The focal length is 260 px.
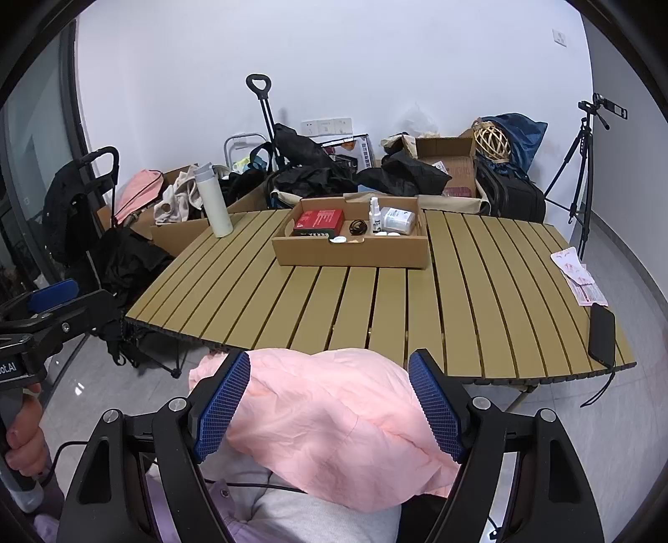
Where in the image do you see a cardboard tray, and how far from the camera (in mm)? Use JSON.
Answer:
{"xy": [351, 255], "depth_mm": 499}

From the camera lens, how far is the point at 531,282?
1.358ft

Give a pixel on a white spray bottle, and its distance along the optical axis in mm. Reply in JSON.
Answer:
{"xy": [375, 215], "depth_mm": 555}

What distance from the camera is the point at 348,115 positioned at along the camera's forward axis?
1022mm

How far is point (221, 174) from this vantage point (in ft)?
3.298

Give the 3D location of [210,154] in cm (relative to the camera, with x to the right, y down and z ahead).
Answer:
(-70.8, -76.5, 127.0)

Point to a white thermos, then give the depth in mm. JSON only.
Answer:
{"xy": [214, 199], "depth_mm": 649}

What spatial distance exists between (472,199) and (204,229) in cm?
92.7

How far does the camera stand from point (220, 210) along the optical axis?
67.6cm

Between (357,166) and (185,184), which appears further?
(357,166)

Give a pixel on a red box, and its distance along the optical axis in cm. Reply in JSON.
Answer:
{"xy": [320, 220], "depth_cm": 61.5}

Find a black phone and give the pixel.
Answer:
[601, 334]

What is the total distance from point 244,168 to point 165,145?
846mm

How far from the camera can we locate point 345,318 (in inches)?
16.46

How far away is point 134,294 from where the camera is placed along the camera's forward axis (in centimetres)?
80.2

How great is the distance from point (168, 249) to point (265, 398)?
101.3 centimetres

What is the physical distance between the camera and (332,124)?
3.510ft

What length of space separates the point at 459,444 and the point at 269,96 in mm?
1423

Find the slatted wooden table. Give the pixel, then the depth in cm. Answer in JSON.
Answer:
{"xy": [480, 293], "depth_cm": 41.8}

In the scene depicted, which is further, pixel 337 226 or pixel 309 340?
pixel 337 226

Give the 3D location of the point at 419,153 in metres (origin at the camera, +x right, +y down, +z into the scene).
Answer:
(0.305, -0.443, 0.753)

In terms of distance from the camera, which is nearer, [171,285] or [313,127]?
[171,285]

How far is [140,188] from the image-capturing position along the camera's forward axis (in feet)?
3.813
